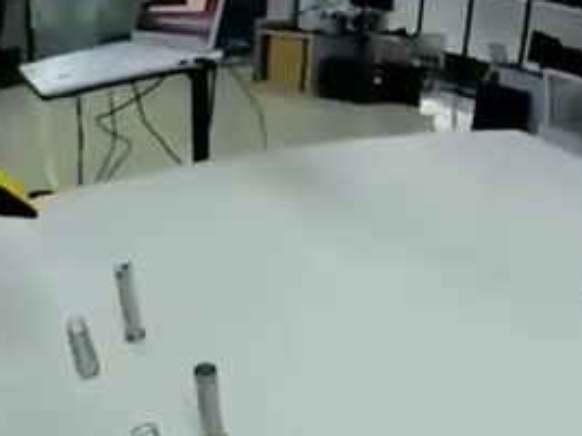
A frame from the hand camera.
Estimate how far the point at column 448, row 434 lies from the point at column 344, row 354 in the physical scene. (in centimeters)

9.4 cm

Need to know the nearer one: the point at column 207, row 185 or the point at column 344, row 354.

the point at column 344, row 354

How far off is the point at column 220, row 424 from whoever took this picture in centimeters?

21.9 cm

depth of the point at column 365, row 16
(in centimeters)

501.7 cm

Distance of the point at column 422, row 270 from camera < 20 cm?

no

the depth at the point at column 355, row 100 in centimeters?

478.3 cm

Give the depth of the point at column 448, row 434 relative to the camera. (in centimeters)

24.2 cm

